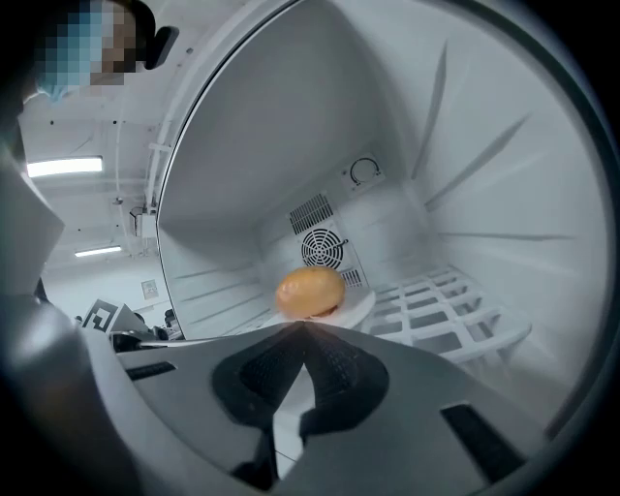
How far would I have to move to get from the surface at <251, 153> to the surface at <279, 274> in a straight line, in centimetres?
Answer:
24 cm
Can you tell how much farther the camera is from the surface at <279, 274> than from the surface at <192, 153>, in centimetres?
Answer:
20 cm
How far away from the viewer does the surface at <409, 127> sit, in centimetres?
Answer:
9 cm
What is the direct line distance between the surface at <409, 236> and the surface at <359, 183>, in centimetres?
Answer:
11 cm
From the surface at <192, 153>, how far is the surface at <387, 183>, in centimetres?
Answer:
25 cm
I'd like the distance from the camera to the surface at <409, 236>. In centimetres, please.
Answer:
18 cm
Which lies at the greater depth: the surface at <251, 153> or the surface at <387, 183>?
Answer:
the surface at <387, 183>
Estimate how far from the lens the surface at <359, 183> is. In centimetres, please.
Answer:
21 cm
